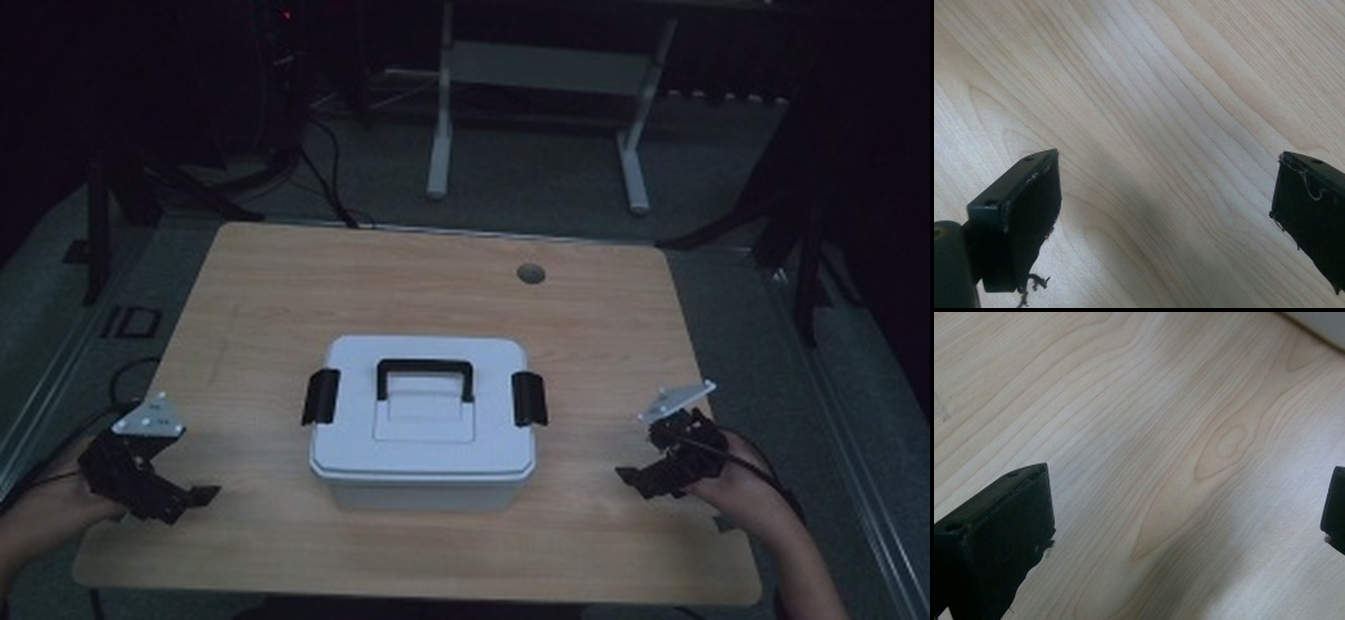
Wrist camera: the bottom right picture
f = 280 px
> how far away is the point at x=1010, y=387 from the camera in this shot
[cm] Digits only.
18.4
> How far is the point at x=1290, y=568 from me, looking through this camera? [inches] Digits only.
5.6
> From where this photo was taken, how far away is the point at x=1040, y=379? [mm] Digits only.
184
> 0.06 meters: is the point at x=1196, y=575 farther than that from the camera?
Yes.
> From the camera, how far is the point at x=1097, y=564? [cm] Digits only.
15.0
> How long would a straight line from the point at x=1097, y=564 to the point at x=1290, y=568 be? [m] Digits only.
0.103
